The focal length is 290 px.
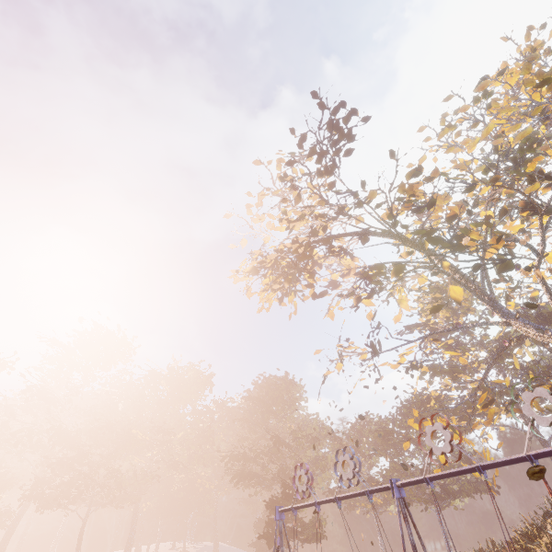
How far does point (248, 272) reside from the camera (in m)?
23.1

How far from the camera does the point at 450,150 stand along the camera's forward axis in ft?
63.9

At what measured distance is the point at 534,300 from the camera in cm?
3125

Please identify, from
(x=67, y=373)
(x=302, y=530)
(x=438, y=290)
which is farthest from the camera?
(x=67, y=373)

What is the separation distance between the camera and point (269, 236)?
2232 cm

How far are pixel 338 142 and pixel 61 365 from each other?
64.1 meters

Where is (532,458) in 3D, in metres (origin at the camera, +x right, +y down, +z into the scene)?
(5.16, 3.67, 5.85)

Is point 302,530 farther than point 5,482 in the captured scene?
No

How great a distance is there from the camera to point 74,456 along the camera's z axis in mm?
45284

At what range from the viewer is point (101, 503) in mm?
49576

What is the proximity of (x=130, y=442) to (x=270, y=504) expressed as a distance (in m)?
29.9

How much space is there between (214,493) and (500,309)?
250 ft

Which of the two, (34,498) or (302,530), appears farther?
(34,498)

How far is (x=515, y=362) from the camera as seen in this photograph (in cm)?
2069

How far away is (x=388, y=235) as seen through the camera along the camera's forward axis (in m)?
20.2

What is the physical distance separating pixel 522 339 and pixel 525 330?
0.74m

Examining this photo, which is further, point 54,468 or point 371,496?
point 54,468

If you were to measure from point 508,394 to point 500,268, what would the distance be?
23.7 metres

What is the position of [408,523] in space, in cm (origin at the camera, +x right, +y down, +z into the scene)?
(340, 635, 755)

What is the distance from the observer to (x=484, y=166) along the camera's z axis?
757 inches

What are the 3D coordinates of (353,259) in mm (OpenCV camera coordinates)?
(5306, -1111, 19890)

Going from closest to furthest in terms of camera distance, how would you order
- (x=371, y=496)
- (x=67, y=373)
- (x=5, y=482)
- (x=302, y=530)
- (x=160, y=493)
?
1. (x=371, y=496)
2. (x=302, y=530)
3. (x=5, y=482)
4. (x=67, y=373)
5. (x=160, y=493)

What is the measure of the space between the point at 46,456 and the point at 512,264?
199 ft
